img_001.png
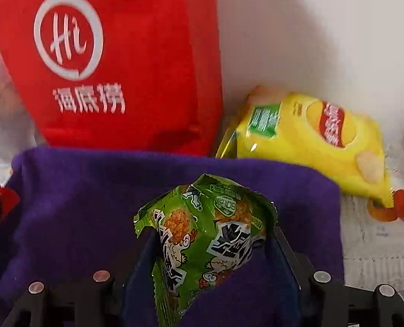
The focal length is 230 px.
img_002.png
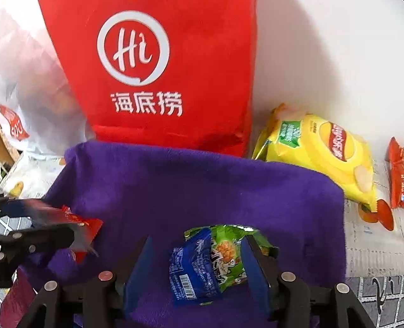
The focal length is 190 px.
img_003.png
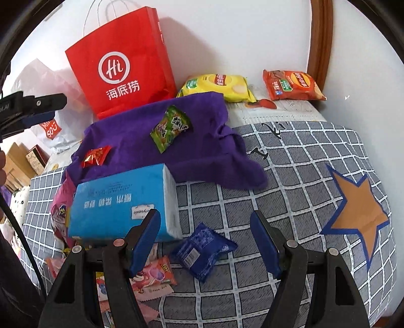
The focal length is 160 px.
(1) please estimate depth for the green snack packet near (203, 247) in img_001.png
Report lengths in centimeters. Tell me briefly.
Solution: Somewhere near 8.8 cm.
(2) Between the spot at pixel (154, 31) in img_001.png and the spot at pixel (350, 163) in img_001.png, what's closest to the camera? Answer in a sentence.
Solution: The spot at pixel (154, 31) in img_001.png is in front.
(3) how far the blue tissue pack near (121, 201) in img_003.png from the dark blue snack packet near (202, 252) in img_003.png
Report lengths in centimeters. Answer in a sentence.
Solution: That's roughly 10.5 cm.
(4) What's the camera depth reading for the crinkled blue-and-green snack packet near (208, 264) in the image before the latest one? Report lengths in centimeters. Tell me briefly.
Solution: Somewhere near 13.7 cm.
